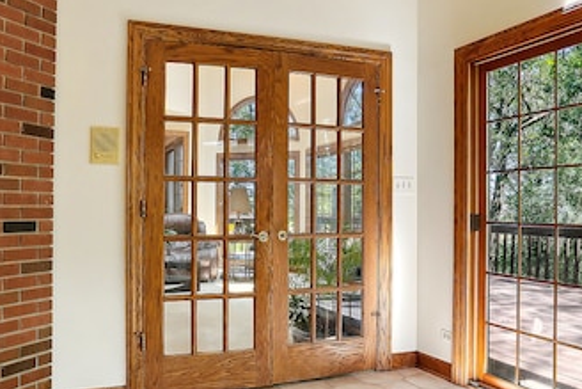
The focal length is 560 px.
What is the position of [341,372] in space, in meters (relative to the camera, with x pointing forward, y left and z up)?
(3.76, -0.35, -1.22)

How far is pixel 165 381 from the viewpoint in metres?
3.31

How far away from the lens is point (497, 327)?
3454 millimetres

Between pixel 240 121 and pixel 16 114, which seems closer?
pixel 16 114

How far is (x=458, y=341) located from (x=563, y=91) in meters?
1.65

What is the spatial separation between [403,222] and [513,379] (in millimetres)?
1254

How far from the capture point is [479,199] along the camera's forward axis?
11.7ft

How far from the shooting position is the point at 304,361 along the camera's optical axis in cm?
365

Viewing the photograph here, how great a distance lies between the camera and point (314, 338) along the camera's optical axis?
12.2 feet

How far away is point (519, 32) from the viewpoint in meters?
3.19

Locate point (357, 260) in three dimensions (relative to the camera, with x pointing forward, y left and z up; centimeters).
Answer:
(388, -47, -47)

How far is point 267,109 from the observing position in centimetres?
361

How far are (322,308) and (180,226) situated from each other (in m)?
1.12

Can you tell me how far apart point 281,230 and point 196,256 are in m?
0.58

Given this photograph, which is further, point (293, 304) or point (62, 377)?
point (293, 304)

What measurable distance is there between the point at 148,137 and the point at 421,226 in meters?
1.97

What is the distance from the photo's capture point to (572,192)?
3.10m

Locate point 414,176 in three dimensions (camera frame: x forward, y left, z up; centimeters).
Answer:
(403, -89, 12)

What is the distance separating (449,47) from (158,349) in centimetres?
268

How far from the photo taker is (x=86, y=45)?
324 centimetres
